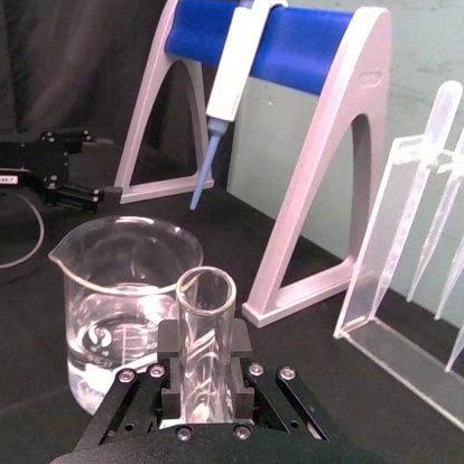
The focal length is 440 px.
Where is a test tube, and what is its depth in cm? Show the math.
Position in the image: (205, 390)
Edge pixels: (181, 345), (230, 345)
Size in pixels = 230 − 181 = 49 px
Actual size ≈ 1.6 cm
Distance = focal length × actual size / size in pixels = 440 × 1.6 / 49 = 14.4 cm
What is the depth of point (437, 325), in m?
0.422
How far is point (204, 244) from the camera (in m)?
0.539
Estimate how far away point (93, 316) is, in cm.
26.2
